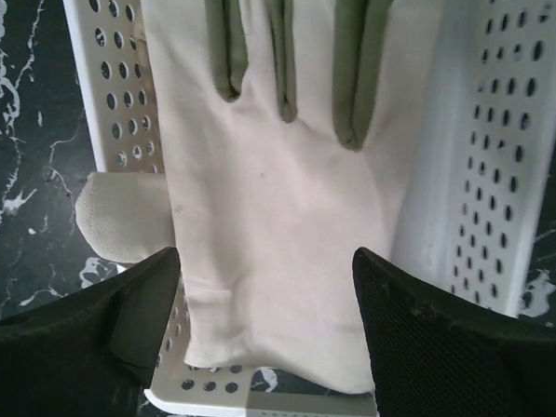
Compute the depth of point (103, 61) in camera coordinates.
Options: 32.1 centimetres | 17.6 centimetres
17.6 centimetres
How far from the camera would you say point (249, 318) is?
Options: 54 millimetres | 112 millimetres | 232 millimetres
232 millimetres
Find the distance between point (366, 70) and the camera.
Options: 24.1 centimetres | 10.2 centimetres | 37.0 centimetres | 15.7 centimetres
15.7 centimetres
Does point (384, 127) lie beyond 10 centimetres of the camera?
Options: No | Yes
Yes
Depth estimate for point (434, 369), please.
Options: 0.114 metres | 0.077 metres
0.077 metres
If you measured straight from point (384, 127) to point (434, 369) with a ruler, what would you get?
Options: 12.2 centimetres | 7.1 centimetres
12.2 centimetres
